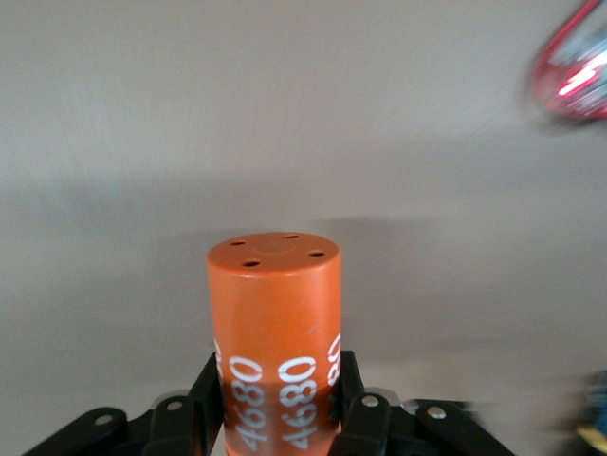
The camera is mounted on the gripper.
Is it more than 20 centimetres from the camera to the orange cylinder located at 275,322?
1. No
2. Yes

1

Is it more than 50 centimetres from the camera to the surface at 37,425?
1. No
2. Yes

1

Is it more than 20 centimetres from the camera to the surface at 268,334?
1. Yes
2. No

2

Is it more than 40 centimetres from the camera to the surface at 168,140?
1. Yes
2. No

2

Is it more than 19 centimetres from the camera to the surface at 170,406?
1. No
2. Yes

1

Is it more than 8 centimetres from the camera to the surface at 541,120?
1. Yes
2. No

1

